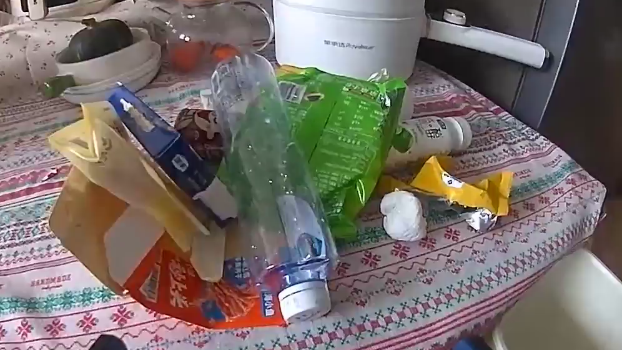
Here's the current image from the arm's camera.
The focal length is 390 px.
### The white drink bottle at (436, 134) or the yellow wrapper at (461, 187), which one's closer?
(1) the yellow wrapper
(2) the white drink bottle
1

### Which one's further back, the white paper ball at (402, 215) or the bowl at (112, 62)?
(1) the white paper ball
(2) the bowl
2

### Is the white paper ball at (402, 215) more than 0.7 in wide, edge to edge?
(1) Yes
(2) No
1

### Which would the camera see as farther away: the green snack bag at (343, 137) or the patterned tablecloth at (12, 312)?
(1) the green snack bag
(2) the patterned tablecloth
1

